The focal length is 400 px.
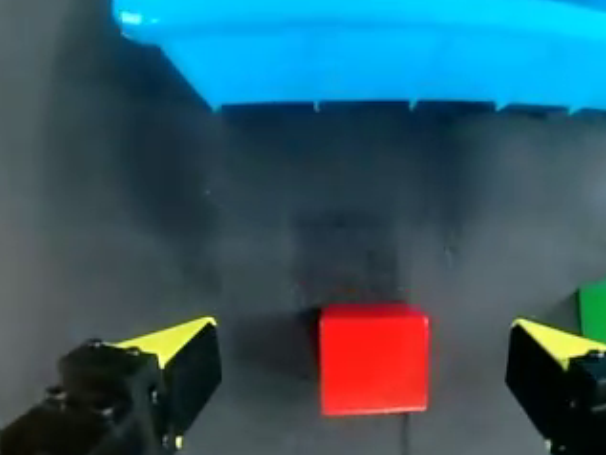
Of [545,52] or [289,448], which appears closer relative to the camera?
[545,52]

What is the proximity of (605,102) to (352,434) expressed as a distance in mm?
157

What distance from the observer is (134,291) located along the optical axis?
5.58 inches

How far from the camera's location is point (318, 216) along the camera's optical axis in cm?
13.8

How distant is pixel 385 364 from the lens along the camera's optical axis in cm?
10.7

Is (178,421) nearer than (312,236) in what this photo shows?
Yes

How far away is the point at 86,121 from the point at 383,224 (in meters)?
0.127

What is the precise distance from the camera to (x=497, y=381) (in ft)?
0.421

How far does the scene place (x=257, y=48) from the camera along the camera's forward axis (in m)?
0.093

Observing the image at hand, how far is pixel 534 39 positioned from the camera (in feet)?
0.226

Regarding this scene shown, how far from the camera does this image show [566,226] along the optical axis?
13.0cm

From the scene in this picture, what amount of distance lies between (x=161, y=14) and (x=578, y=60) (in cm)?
10.7

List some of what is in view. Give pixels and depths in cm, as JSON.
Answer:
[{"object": "red cube", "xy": [375, 360], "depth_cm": 10.7}]

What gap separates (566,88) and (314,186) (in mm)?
95

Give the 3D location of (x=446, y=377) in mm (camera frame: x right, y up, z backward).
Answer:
(49, -54, -129)

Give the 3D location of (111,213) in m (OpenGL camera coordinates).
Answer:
(-0.075, 0.004, -0.144)

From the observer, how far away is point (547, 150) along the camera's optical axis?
13.2cm

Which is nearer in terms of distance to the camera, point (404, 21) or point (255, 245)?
point (404, 21)
